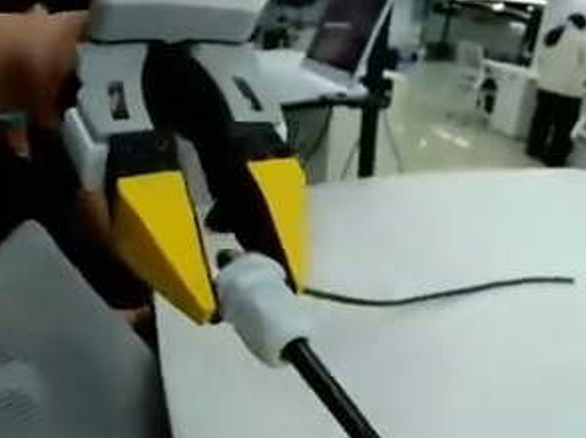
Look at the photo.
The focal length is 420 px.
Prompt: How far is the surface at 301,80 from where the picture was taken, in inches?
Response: 29.3 in.

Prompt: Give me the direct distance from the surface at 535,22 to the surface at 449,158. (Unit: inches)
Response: 137.8 in.

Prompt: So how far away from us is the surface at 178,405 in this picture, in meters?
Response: 0.303 m.

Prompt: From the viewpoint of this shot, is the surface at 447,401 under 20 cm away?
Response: No.

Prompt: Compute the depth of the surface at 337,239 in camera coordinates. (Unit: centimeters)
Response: 51.6 cm.

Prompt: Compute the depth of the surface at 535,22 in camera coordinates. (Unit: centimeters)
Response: 494.1 cm.

